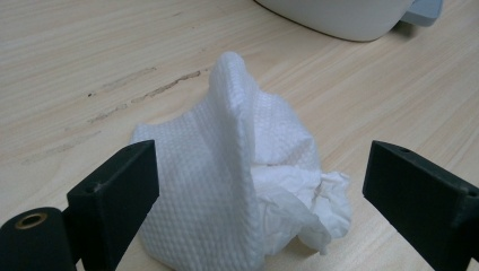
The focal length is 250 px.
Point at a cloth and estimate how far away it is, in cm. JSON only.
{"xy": [226, 186], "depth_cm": 12.4}
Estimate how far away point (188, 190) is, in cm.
13.1
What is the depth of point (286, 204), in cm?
12.0
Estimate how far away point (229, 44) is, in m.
0.232
